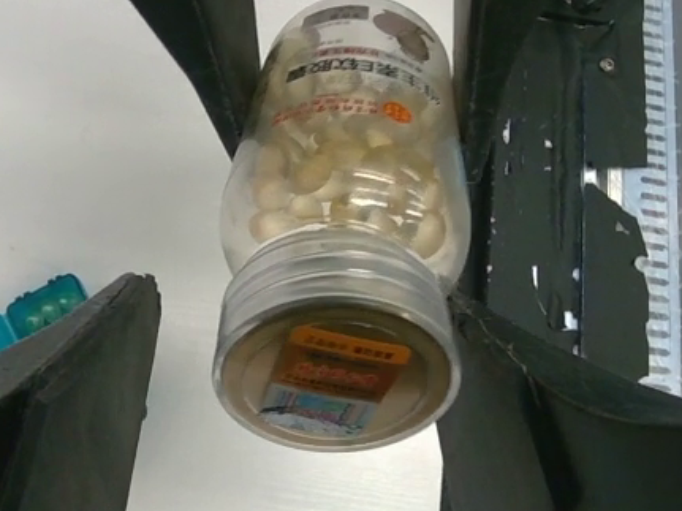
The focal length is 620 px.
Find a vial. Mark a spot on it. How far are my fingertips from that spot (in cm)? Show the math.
Where the fingertips would meet: pixel (288, 291), depth ≈ 14.9 cm
Vial: pixel (344, 212), depth ≈ 10.5 cm
Ahead = object depth - fingertip depth = 10.5 - 14.9 = -4.4 cm
Right of the fingertips ≈ 1.0 cm
Down from the fingertips ≈ -1.9 cm
Total distance = sqrt(ahead^2 + right^2 + down^2) = sqrt((-4.4)^2 + 1.0^2 + (-1.9)^2) = 4.9 cm
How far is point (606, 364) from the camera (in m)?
0.369
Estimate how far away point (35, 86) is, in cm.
36.8
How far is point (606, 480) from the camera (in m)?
0.062
